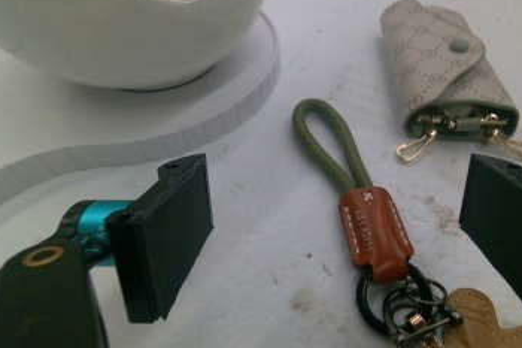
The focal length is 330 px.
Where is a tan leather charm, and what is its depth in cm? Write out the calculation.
Location: (381, 247)
Edges: (363, 188), (390, 281)
Apparent size = sqrt((390 - 363)**2 + (281 - 188)**2) = 97 px
Actual size ~ 3.9 cm
Distance from the camera = focal length * actual size / apparent size = 330 * 3.9 / 97 = 13.3 cm
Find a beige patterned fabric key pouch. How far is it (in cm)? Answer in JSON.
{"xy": [457, 106], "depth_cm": 16.9}
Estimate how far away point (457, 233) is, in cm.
14.4
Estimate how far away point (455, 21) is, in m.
0.21
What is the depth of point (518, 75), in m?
0.23
